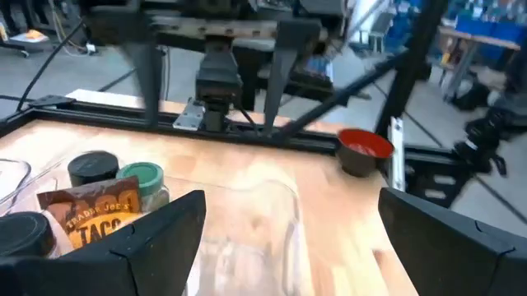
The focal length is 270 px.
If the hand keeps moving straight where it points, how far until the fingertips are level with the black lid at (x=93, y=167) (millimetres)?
Close to 145 mm.
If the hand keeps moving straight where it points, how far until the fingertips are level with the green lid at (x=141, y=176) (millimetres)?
Close to 150 mm.
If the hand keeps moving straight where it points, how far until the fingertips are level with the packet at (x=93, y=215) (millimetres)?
Close to 108 mm.
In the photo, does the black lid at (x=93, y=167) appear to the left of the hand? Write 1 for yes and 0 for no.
1
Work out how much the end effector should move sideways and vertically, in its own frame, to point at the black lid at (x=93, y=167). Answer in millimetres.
You'd move 183 mm left and 50 mm down.
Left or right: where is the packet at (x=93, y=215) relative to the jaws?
Left for the packet at (x=93, y=215).
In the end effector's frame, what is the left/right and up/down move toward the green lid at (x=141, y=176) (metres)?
Shift 0.139 m left and 0.063 m down.
